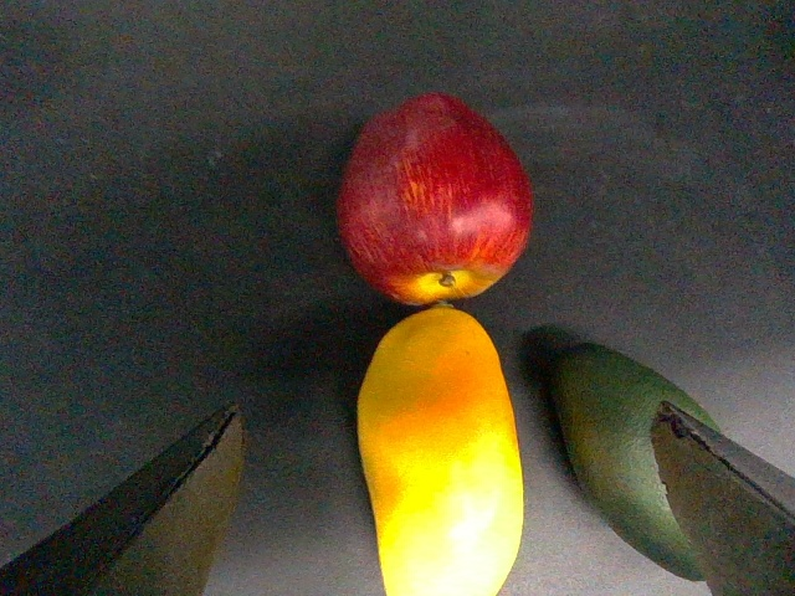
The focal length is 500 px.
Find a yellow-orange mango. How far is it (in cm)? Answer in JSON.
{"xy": [441, 461], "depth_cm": 16.5}
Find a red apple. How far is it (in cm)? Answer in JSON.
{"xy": [434, 199], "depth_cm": 16.9}
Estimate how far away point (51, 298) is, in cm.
22.0
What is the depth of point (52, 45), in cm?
24.9
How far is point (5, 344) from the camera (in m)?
0.215
